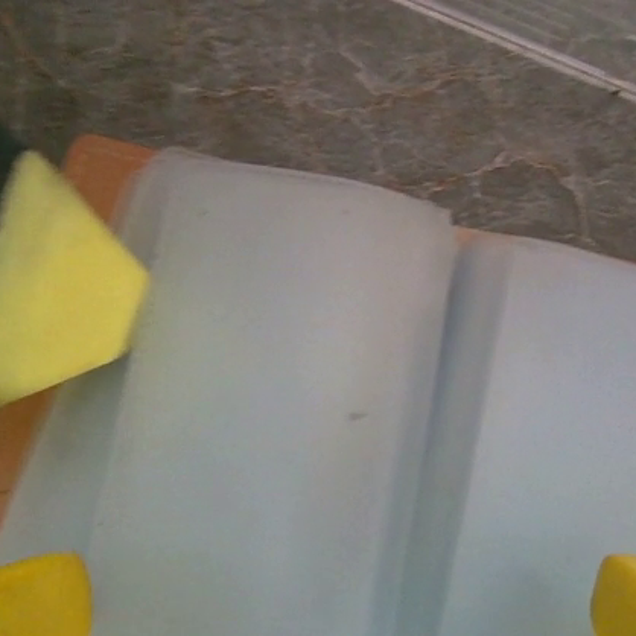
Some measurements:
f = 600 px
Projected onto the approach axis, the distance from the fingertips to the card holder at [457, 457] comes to two centimetres.
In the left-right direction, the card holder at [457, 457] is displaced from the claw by two centimetres to the right.
